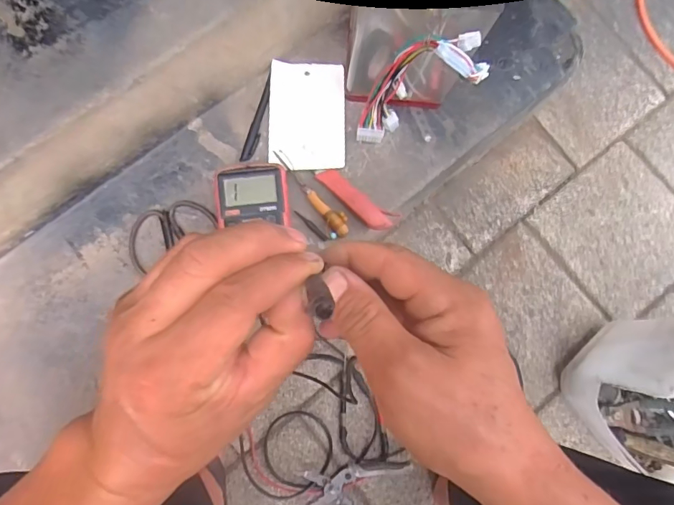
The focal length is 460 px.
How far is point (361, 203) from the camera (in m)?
0.584
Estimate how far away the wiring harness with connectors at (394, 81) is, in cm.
54.0
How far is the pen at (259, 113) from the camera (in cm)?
60.9
